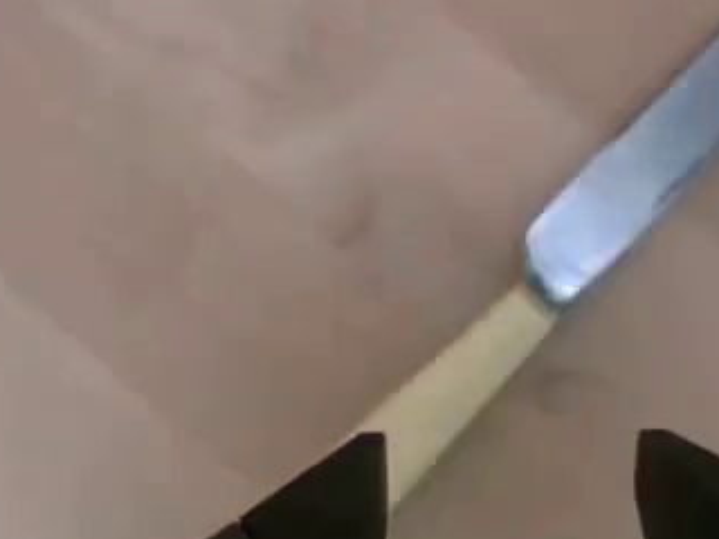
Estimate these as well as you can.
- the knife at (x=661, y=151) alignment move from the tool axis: 0.031 meters right and 0.040 meters up
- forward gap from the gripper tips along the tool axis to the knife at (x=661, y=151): 0.045 meters
